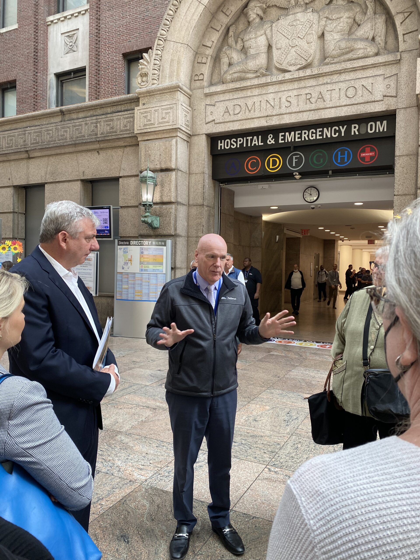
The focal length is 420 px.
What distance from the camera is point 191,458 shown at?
108 inches

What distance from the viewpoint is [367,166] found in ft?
28.3

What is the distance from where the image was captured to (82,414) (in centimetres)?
224

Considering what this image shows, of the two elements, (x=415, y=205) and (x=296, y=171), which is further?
(x=296, y=171)

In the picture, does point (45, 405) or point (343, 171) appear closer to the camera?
point (45, 405)

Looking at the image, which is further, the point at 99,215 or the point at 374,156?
the point at 99,215

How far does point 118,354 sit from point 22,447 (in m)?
6.92

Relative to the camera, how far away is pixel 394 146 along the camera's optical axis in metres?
8.31

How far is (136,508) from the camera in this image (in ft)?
10.1

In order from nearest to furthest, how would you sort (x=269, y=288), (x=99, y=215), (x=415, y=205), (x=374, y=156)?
(x=415, y=205) < (x=374, y=156) < (x=99, y=215) < (x=269, y=288)

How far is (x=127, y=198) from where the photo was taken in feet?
34.7

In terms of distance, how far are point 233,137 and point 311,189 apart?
223cm

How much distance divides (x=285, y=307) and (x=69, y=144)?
11502mm

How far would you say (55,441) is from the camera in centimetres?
144

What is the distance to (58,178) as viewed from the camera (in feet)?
37.9

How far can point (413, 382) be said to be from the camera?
87cm

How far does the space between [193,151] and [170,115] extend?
0.94 metres

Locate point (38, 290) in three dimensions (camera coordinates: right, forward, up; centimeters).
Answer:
(-87, 212, -5)

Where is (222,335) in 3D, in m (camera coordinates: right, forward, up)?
(0.09, 2.80, -0.37)

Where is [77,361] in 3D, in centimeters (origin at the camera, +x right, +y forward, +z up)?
(-72, 227, -44)

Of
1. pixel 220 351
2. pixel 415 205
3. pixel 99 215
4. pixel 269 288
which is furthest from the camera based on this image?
pixel 269 288

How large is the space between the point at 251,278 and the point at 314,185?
289cm

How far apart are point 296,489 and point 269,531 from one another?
8.83ft
